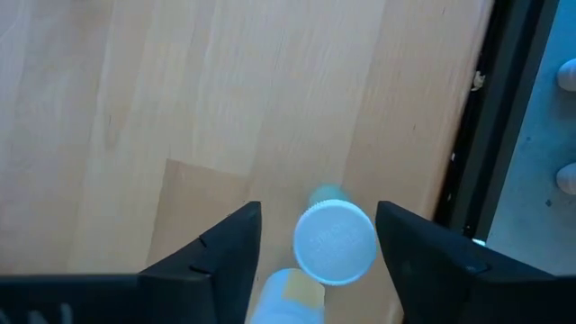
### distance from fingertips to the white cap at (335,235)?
0.8 inches

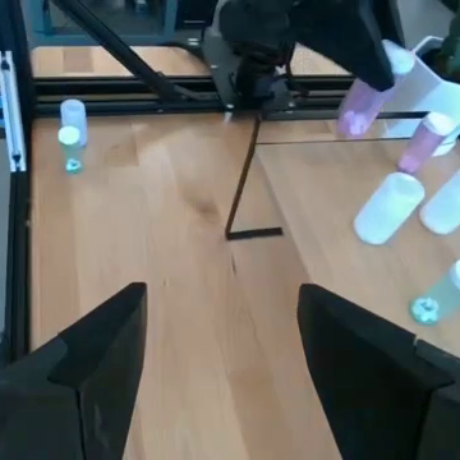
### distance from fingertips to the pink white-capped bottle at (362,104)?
9.3 inches

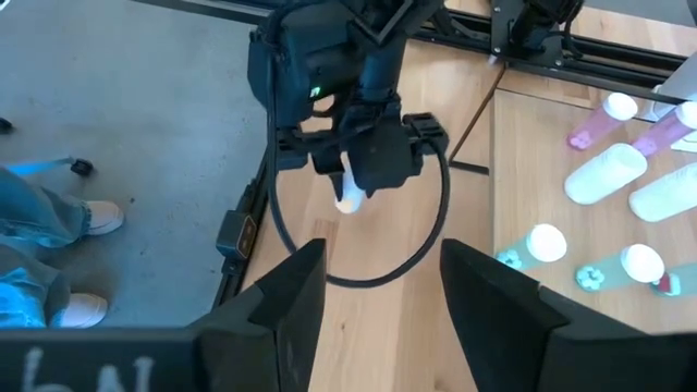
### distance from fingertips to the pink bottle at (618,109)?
12.7 inches

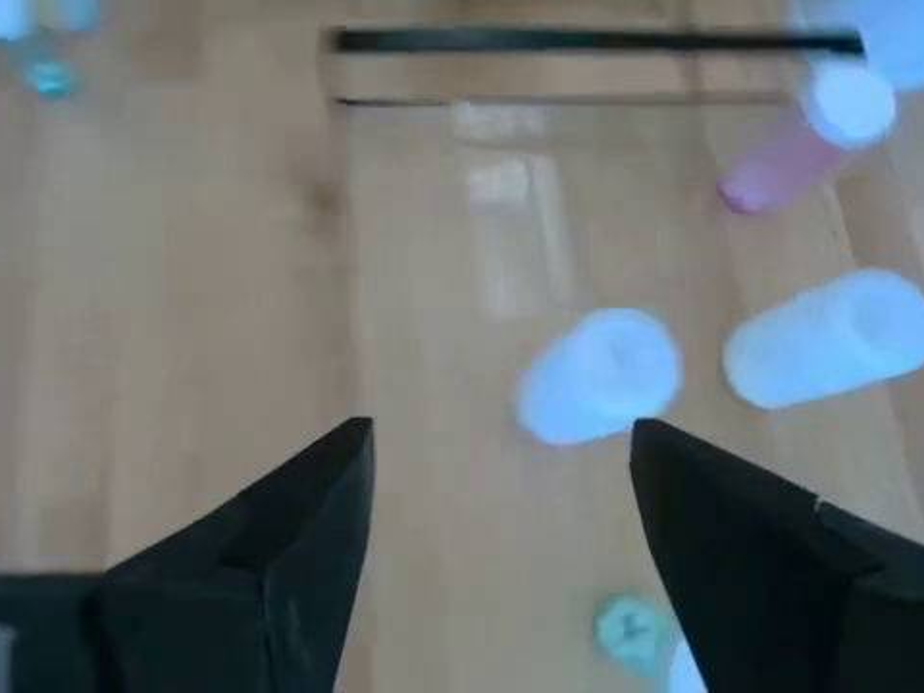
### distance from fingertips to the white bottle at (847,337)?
5.0 inches

